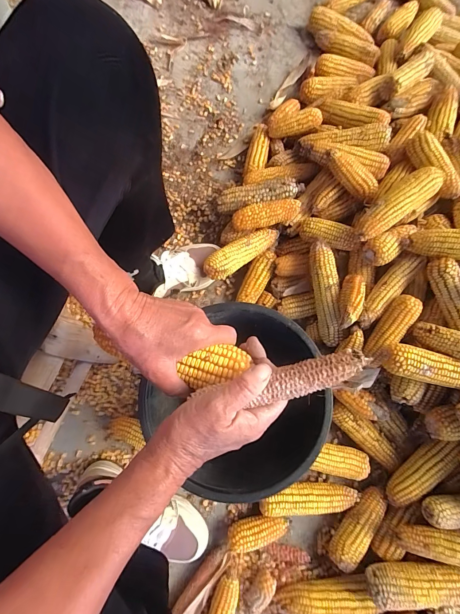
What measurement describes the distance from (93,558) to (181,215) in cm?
61.3

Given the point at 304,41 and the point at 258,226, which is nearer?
the point at 258,226

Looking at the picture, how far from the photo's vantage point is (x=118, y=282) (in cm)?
26.2

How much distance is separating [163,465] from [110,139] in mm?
275

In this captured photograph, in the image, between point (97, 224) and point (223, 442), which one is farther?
point (97, 224)

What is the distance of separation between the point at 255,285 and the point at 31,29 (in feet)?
1.510

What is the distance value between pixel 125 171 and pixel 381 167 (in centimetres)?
49.8

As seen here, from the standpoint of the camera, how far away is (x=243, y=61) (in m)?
0.785

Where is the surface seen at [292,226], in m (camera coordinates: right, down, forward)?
(0.124, -0.161, 0.604)

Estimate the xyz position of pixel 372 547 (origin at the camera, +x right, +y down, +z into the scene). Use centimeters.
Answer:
(24.5, 41.2, 52.1)

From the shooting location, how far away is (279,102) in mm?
721

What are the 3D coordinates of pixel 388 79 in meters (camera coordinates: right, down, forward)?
(0.339, -0.486, 0.648)

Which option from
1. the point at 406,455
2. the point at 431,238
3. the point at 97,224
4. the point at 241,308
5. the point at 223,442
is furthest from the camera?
the point at 406,455

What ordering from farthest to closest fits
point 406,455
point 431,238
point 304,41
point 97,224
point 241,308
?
point 304,41
point 406,455
point 431,238
point 241,308
point 97,224

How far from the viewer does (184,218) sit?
682 millimetres

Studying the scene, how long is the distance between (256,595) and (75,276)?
0.596m

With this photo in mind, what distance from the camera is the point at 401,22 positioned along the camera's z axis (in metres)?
0.795

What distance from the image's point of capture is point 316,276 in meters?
0.562

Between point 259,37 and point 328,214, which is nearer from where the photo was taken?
point 328,214

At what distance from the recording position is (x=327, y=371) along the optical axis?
0.254 m

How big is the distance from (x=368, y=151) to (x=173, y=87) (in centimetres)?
51.1

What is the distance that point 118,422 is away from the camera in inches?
22.05

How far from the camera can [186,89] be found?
0.766 metres
